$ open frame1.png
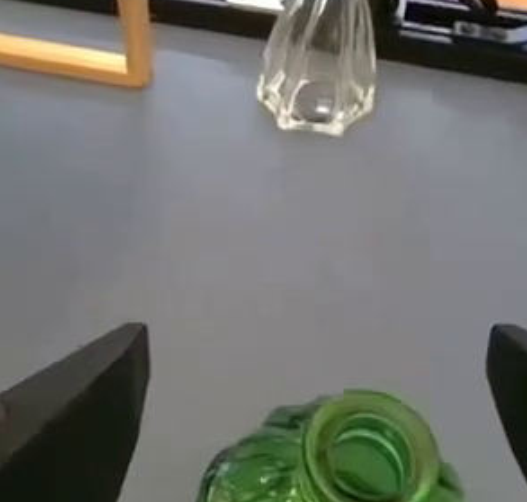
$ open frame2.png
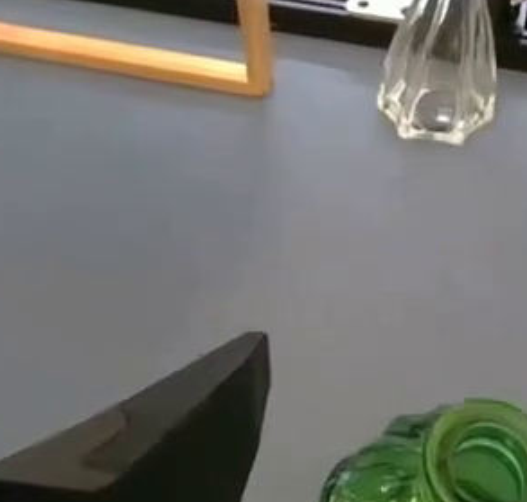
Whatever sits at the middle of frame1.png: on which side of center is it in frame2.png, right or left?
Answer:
right
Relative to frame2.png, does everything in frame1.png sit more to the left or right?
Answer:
left
